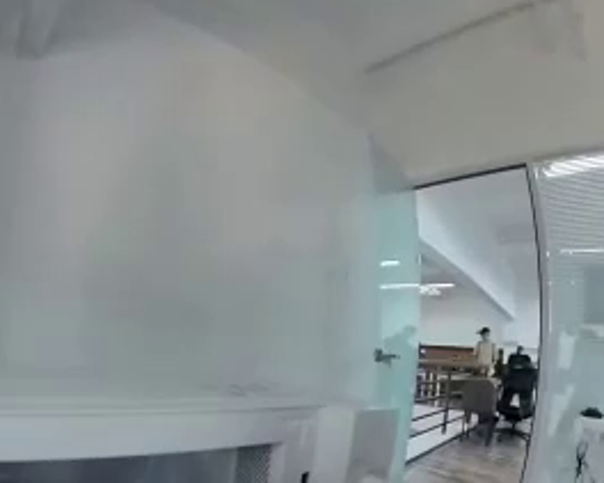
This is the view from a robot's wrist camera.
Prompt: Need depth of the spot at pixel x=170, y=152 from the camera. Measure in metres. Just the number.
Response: 1.309

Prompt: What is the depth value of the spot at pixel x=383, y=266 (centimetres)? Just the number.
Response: 239.3

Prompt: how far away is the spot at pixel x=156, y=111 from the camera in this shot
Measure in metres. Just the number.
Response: 1.313

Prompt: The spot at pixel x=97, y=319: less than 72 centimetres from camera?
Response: No.

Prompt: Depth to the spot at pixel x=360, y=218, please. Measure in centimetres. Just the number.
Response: 226.8

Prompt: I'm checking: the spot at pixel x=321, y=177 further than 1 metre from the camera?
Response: Yes.

